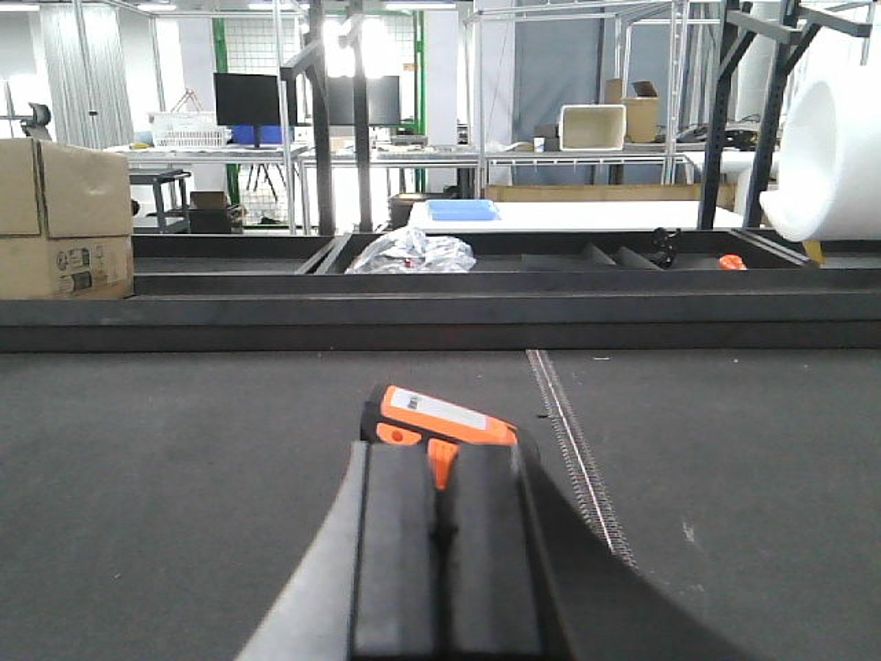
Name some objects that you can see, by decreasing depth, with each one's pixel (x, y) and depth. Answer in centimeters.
- blue flat box: [438, 210]; 235.4 cm
- clear plastic bag: [406, 249]; 169.9 cm
- white plastic roll: [829, 181]; 144.1 cm
- cardboard box: [66, 225]; 101.4 cm

